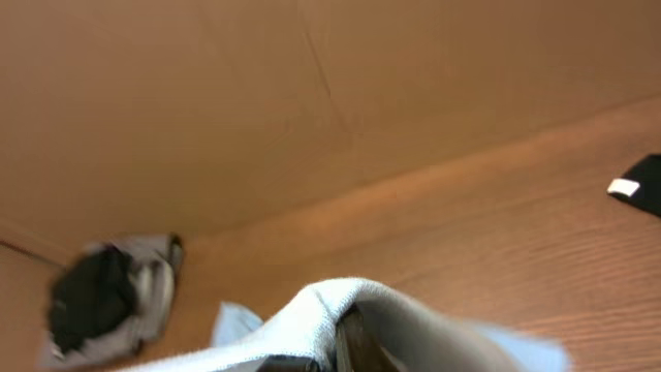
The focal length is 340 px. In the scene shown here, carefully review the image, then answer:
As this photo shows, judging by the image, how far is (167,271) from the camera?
2.552 ft

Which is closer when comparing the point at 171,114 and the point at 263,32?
the point at 263,32

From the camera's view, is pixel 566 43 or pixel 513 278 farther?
pixel 566 43

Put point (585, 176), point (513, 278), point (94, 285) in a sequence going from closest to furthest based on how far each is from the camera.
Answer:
point (513, 278) → point (585, 176) → point (94, 285)

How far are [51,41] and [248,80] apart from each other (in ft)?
0.984

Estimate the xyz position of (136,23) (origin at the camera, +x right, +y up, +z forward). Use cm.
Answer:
(-29.0, 24.6, 50.6)

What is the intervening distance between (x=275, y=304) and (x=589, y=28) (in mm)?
747

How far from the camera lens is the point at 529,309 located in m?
0.474

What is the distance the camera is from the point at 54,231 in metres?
0.815

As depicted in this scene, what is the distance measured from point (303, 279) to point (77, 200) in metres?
0.544

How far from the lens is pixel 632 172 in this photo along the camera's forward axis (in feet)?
1.755

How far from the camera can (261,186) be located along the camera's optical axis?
30.19 inches

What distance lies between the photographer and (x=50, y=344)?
0.711 meters

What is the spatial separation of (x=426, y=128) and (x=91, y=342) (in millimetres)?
816

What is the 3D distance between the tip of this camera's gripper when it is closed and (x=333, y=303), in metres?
0.014

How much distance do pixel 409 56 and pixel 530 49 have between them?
21.7 centimetres

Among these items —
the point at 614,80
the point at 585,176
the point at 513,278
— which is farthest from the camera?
the point at 614,80

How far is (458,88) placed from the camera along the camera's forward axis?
63.0cm

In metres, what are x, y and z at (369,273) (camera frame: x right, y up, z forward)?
(0.077, -0.163, 0.615)

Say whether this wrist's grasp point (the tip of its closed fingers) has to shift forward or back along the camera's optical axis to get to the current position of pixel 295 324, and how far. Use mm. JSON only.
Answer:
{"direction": "back", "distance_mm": 25}

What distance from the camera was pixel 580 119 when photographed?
0.662m

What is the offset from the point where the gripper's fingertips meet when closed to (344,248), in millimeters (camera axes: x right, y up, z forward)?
(34, -93, 578)

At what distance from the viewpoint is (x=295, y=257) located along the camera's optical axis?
70.7 cm

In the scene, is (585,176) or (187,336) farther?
(187,336)

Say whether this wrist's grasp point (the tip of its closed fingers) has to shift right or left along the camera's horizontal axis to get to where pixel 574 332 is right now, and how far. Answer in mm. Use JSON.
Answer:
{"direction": "right", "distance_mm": 325}

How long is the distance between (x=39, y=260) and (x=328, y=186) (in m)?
0.832

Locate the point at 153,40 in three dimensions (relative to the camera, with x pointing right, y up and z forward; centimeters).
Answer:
(-27.5, 22.7, 52.6)
